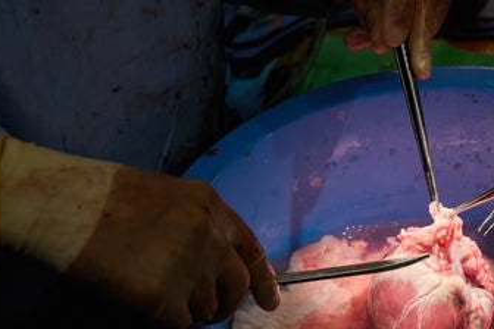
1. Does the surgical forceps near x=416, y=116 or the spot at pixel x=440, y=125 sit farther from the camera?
The spot at pixel x=440, y=125 is deeper.
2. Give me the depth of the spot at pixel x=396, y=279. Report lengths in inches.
It's roughly 34.9 in from the lens.
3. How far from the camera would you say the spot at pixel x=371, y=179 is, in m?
Estimated at 1.033 m.
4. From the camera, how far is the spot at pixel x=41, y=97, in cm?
It's 82.8 cm away.
